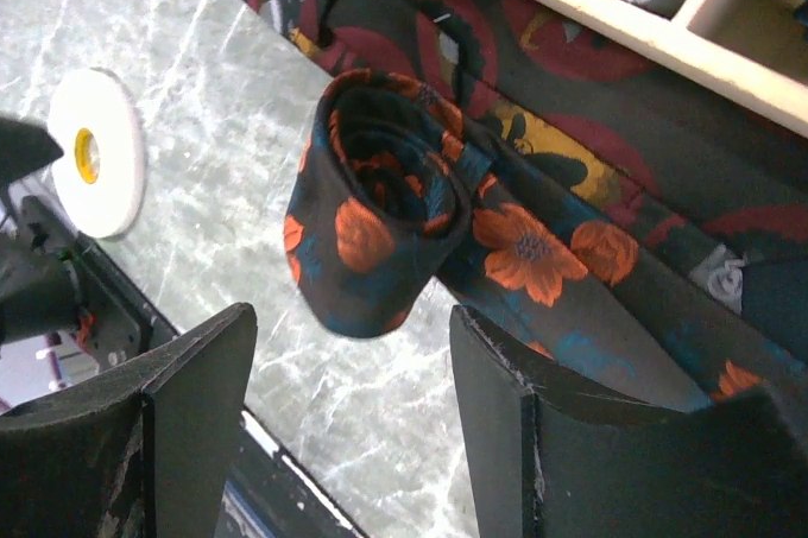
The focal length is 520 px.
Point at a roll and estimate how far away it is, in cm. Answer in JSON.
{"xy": [94, 127], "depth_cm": 36.6}
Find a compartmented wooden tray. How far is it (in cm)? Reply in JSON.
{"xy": [738, 68], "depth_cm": 11.6}
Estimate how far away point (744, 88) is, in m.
0.116
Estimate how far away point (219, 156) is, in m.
0.303
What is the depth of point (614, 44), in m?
0.170
